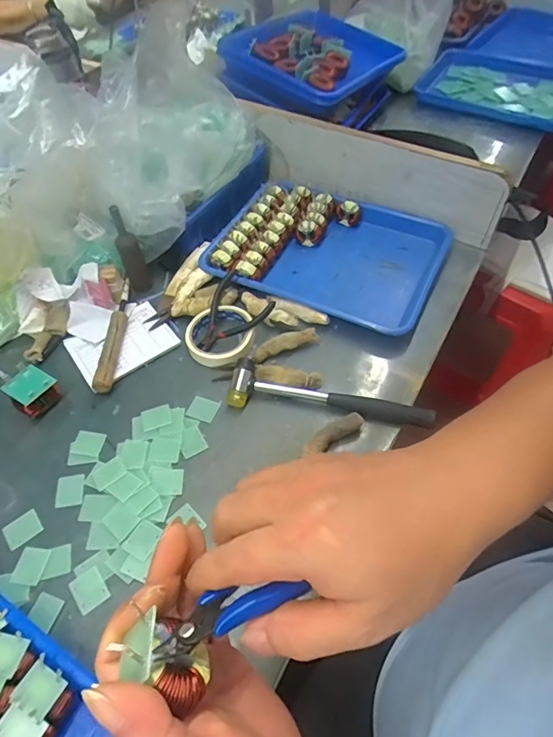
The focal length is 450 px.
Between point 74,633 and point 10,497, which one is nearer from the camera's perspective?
point 74,633

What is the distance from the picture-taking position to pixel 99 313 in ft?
2.121

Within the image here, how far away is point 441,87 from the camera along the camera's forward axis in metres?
1.047

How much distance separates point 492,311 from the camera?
1.049 m

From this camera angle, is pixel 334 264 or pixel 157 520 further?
pixel 334 264

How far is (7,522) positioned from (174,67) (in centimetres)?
68.4

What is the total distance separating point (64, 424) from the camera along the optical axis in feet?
1.845

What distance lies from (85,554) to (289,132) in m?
0.684

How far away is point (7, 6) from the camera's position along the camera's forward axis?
1.148 meters

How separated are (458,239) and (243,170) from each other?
0.365 meters

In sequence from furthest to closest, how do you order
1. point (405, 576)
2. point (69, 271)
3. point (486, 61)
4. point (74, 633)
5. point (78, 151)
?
point (486, 61), point (69, 271), point (78, 151), point (74, 633), point (405, 576)

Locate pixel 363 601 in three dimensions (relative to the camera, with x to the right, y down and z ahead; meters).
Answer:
(0.039, 0.104, 0.202)

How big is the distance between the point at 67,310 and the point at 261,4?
0.796 metres

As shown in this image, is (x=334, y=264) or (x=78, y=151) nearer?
(x=78, y=151)

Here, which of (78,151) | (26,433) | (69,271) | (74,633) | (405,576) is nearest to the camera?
(405,576)

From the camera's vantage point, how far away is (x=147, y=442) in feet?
1.758

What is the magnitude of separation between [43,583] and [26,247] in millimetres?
407

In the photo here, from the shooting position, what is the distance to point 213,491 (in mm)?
510

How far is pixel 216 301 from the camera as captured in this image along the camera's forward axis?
632 millimetres

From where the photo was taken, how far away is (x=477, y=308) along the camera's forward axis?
105.6 cm

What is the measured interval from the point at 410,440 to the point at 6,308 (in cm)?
56.6

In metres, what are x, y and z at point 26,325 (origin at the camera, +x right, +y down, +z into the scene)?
(-0.345, -0.059, 0.623)

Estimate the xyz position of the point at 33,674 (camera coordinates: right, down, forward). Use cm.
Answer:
(-20.1, 25.3, 37.3)
